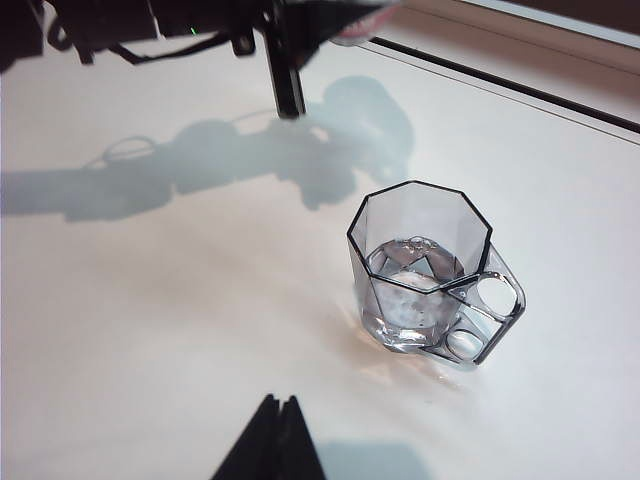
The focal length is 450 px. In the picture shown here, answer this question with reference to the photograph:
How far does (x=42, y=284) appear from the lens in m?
0.38

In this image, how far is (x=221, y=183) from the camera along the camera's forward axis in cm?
43.7

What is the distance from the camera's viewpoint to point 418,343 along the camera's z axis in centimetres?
31.3

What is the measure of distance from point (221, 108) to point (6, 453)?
36.8cm

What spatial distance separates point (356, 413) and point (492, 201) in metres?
0.22

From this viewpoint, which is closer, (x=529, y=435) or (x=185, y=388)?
(x=529, y=435)

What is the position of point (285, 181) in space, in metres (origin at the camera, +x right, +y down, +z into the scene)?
(-0.038, -0.055, 0.434)

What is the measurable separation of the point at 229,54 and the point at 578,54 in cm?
41.4

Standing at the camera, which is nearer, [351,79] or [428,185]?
[428,185]

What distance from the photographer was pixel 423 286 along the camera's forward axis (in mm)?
350

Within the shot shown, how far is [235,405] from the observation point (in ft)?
1.02

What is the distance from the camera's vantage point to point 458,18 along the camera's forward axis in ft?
1.92

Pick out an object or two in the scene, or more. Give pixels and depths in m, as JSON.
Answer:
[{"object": "mug", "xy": [420, 264], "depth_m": 0.342}]

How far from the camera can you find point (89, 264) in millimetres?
390

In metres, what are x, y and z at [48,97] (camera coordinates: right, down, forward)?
(-0.329, -0.167, 0.542)

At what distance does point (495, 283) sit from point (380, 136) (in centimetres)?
19.3

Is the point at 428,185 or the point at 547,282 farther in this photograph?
the point at 547,282

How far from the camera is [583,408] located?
0.967ft
